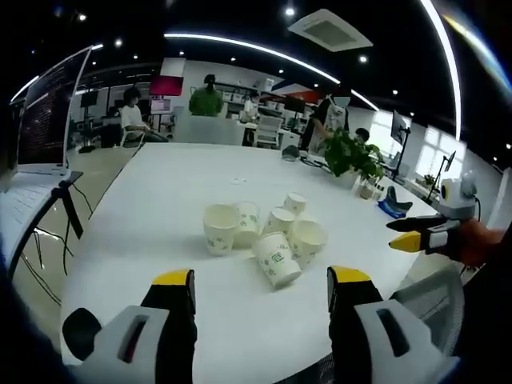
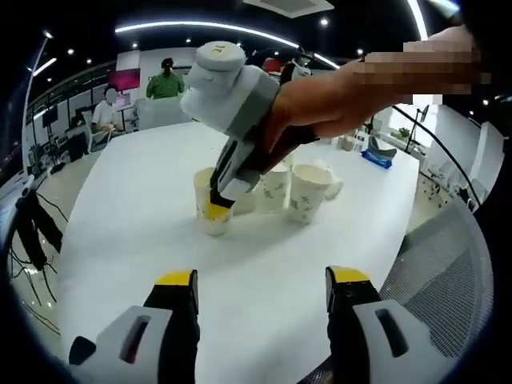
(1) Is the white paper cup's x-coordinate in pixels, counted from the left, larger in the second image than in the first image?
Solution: Yes
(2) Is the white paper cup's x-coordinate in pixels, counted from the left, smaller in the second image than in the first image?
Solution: No
